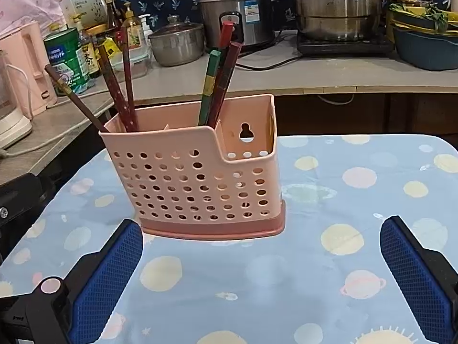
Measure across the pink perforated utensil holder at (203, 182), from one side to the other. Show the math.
Real span ≈ 16.0 cm
Opposite edges: (185, 103), (199, 239)
Span in pixels = √((199 − 185)² + (239 − 103)²) = 137 px
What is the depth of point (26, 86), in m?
0.579
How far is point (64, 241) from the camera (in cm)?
33.6
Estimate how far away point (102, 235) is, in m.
0.348
